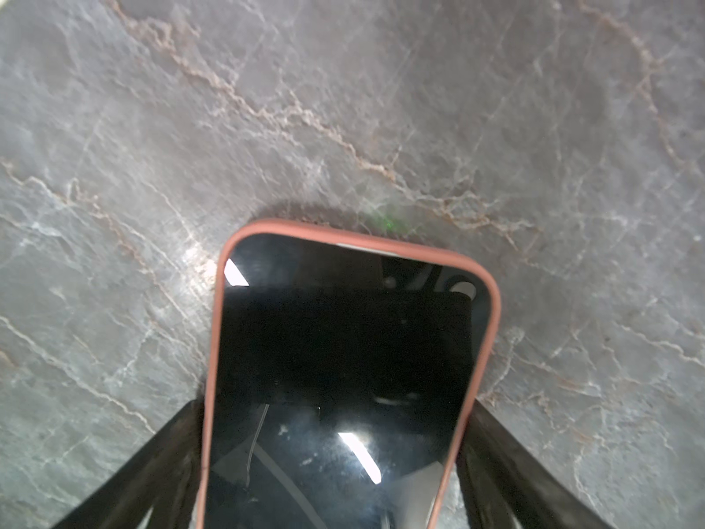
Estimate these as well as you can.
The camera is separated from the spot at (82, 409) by 9.1 cm.
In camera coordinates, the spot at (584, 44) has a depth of 7.7 cm.
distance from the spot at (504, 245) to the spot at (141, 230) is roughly 10.3 cm
